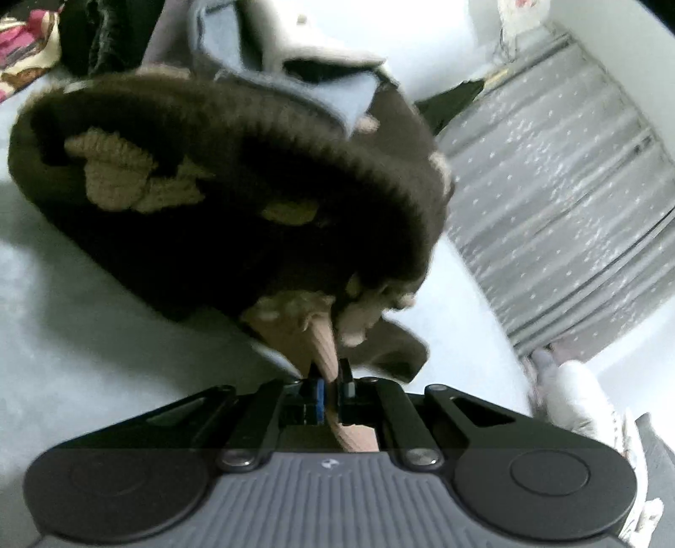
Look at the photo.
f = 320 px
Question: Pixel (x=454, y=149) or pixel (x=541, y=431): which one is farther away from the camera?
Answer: pixel (x=454, y=149)

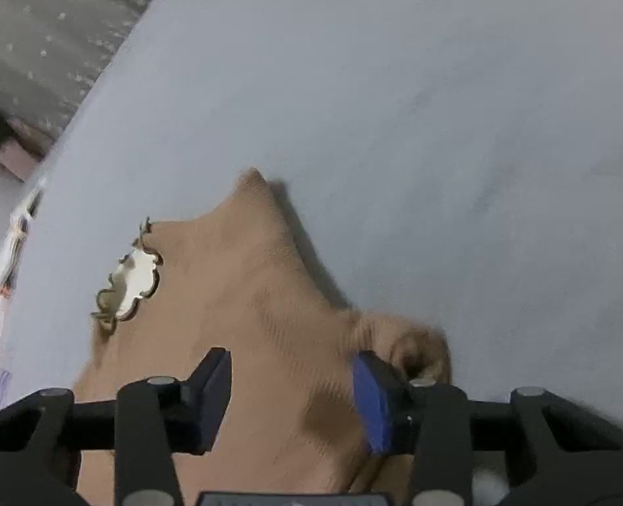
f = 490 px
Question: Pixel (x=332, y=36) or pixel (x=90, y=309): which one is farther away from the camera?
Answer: pixel (x=90, y=309)

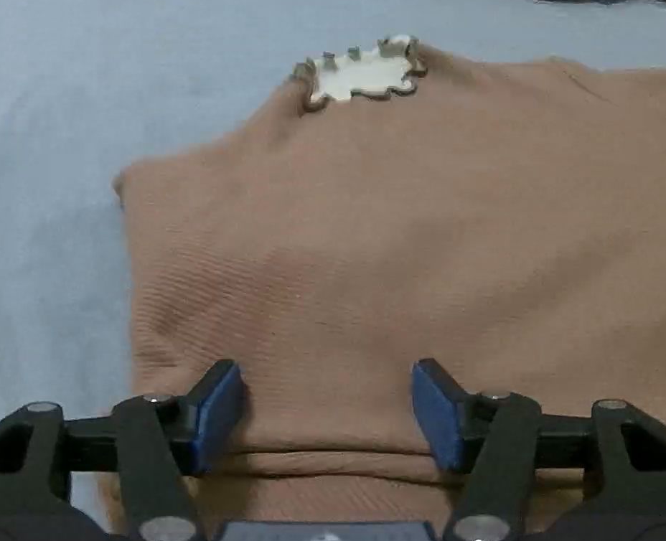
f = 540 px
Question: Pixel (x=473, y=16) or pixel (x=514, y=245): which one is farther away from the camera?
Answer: pixel (x=473, y=16)

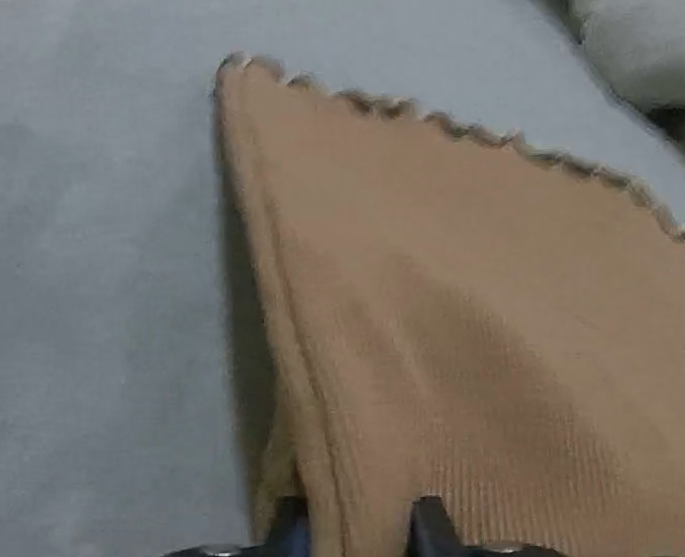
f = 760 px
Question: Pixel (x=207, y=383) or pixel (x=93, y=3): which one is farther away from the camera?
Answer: pixel (x=93, y=3)

